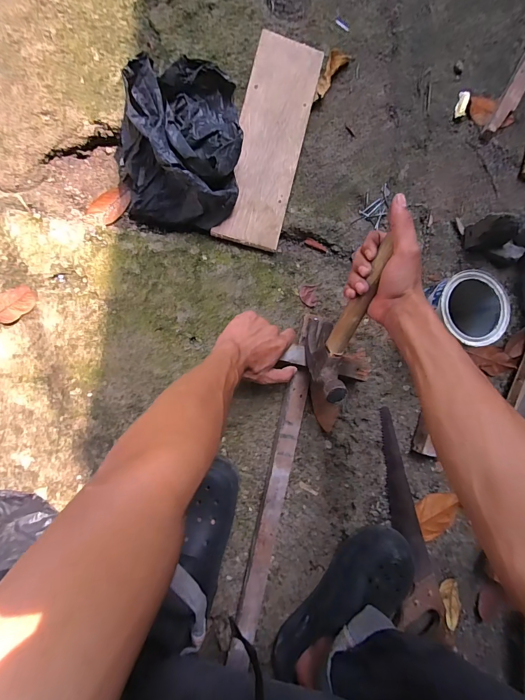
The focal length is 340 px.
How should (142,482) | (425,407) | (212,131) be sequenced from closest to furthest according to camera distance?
(142,482), (425,407), (212,131)

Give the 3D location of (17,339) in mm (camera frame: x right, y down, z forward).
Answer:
(-365, -16, 509)

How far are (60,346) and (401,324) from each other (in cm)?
48.0

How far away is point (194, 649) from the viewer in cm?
40.3

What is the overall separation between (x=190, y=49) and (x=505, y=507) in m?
0.755

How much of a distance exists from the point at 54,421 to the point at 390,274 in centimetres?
51.0

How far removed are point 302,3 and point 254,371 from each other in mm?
652

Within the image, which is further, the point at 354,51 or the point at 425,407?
the point at 354,51

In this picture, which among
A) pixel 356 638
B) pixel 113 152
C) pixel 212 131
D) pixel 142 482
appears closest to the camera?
pixel 142 482

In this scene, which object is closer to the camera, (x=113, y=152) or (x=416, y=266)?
(x=416, y=266)

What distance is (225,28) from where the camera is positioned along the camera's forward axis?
57.5 centimetres

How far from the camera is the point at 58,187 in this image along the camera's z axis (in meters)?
0.557

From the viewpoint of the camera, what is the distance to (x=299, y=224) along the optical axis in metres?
0.590

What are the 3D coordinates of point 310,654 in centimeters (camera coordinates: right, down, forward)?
(7.1, 44.8, 50.3)

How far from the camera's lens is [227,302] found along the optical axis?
55.9 cm

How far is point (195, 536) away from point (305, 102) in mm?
699

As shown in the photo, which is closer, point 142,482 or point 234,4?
point 142,482

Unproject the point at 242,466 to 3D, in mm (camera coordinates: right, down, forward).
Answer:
(-33, 190, 558)

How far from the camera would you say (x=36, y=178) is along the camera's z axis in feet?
1.778

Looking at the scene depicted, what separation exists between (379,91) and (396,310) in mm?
487

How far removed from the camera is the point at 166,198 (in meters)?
0.538

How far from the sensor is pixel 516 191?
2.135ft

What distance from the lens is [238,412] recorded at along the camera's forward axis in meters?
0.557
